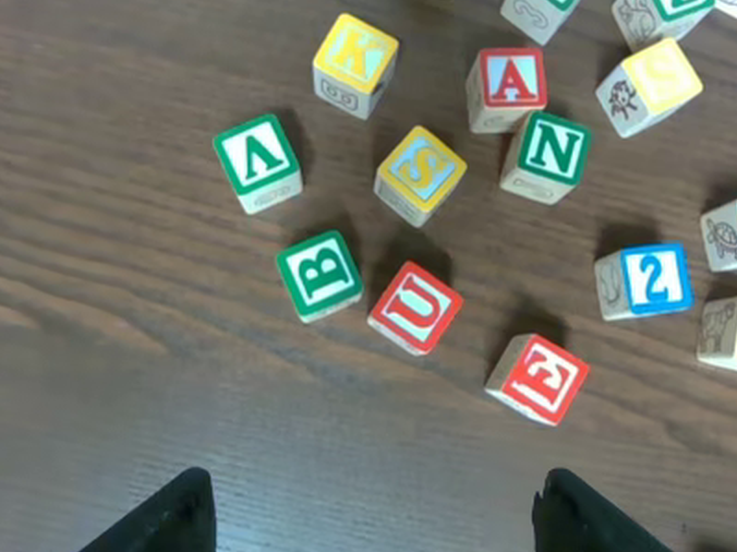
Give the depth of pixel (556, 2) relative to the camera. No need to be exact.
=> 11 in, roughly.
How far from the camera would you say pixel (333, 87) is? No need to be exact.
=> That's 11 in.
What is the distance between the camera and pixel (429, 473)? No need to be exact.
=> 11 in from the camera.
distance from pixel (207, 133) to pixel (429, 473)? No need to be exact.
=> 8 in or so.
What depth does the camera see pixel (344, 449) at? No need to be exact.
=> 11 in, roughly.
